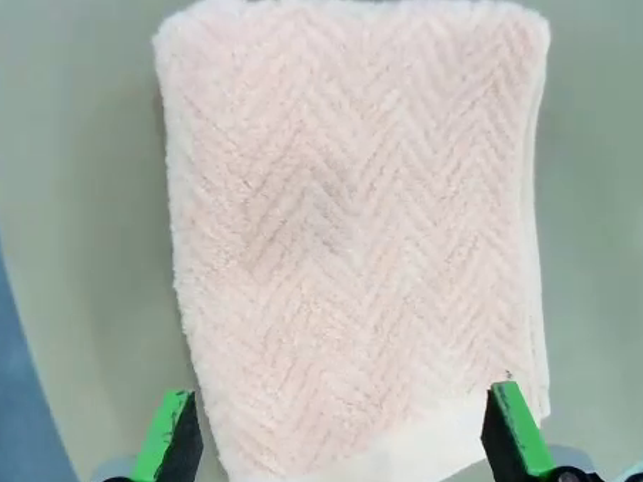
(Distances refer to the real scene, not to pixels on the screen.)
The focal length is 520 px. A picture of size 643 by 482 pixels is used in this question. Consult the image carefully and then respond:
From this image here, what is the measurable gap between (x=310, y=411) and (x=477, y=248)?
0.374 ft

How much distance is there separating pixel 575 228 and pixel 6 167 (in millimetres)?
369

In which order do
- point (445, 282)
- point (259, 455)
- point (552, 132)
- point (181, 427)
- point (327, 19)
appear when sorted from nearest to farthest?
1. point (181, 427)
2. point (327, 19)
3. point (259, 455)
4. point (445, 282)
5. point (552, 132)

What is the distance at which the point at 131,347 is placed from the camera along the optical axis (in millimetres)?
253

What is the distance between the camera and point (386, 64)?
0.213m

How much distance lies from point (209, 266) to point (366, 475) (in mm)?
133

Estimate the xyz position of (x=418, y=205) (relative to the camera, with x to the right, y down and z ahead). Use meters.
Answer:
(0.045, -0.016, 0.234)

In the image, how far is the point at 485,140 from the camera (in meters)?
0.239

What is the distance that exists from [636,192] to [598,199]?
5.5 cm

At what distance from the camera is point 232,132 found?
201 mm

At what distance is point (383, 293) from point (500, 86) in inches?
4.50

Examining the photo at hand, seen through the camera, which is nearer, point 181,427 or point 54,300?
point 181,427

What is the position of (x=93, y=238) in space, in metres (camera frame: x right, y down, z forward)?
(-0.114, -0.002, 0.240)

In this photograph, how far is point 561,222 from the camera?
0.346 m

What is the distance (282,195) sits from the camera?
211 millimetres

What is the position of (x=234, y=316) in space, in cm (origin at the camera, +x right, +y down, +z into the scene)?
(-3.7, 3.2, 21.4)

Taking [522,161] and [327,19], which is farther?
[522,161]

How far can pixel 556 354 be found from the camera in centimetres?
36.1

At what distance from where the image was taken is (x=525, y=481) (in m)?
0.095

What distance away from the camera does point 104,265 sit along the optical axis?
244 mm

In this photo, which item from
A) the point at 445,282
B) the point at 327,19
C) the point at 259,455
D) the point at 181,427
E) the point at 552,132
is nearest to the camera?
the point at 181,427

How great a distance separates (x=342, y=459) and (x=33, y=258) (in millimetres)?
183

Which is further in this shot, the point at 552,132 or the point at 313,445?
the point at 552,132
